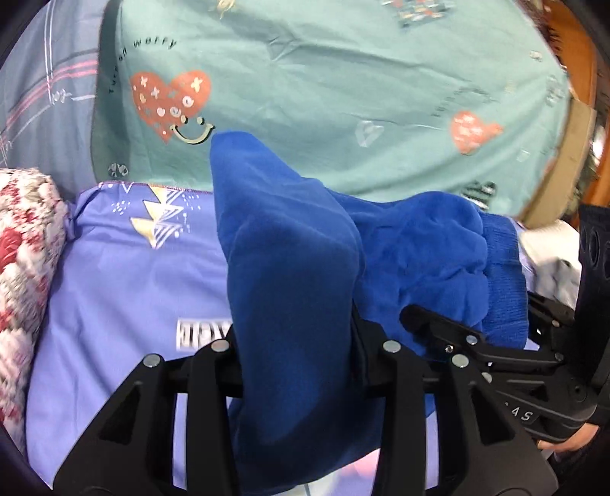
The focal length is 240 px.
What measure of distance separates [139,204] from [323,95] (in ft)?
1.163

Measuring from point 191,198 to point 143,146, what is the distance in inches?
5.90

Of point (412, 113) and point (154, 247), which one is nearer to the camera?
point (154, 247)

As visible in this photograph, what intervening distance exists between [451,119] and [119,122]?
25.46 inches

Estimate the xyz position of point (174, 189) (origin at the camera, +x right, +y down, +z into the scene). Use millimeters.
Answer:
(-223, -92, 353)

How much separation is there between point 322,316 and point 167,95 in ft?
1.263

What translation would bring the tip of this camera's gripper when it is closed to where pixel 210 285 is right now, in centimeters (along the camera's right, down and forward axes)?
(-12.6, 2.3, 16.4)

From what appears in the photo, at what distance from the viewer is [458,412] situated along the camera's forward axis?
0.045m

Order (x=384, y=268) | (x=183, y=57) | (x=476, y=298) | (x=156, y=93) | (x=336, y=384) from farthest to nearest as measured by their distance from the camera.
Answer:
1. (x=156, y=93)
2. (x=183, y=57)
3. (x=384, y=268)
4. (x=476, y=298)
5. (x=336, y=384)

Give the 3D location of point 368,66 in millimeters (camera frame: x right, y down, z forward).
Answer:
(103, -282, 289)

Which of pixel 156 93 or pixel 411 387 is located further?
pixel 156 93

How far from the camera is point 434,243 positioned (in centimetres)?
13.3

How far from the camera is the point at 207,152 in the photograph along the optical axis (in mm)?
363

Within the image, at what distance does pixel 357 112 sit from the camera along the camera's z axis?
344mm

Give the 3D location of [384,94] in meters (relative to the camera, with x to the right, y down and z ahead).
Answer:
(0.136, -0.252, 0.326)

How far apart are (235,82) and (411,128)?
31.9cm

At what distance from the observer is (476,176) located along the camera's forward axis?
50.0 centimetres

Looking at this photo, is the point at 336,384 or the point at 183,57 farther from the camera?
the point at 183,57

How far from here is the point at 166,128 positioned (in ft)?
1.033

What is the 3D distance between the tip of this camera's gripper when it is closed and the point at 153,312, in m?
0.234

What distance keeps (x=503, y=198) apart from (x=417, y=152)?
473 millimetres

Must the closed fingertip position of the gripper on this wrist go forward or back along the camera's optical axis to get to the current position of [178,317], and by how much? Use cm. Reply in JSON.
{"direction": "forward", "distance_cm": 12.4}

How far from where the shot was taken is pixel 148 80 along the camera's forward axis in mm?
237

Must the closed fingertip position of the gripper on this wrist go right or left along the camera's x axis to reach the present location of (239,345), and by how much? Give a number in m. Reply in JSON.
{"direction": "left", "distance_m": 0.023}

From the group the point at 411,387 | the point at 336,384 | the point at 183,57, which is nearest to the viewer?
the point at 411,387

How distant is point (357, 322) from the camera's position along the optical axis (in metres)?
0.092

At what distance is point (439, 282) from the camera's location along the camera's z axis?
124mm
